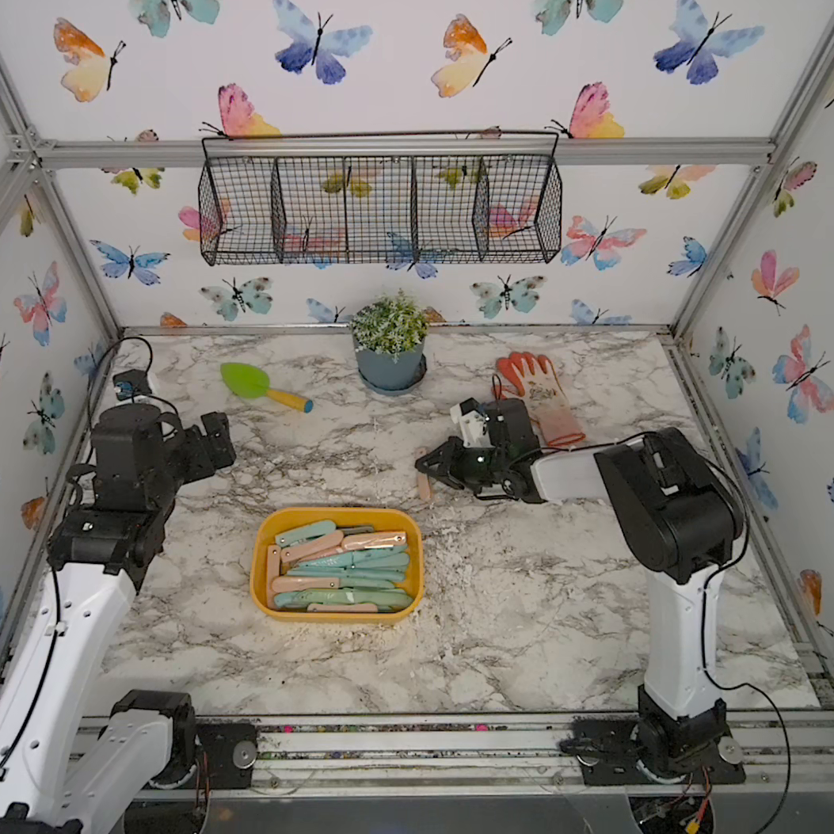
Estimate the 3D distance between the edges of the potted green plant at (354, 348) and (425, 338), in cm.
12.3
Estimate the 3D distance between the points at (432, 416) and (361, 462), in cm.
16.1
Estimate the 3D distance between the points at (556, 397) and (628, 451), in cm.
51.9
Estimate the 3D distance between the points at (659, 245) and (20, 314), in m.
1.141
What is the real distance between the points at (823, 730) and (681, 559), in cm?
48.6
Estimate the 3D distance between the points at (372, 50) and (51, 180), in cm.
56.1
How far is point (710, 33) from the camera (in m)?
0.846
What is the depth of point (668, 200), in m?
1.046
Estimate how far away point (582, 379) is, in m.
1.158
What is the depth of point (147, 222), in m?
1.068
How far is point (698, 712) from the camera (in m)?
0.642
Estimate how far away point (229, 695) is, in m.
0.804
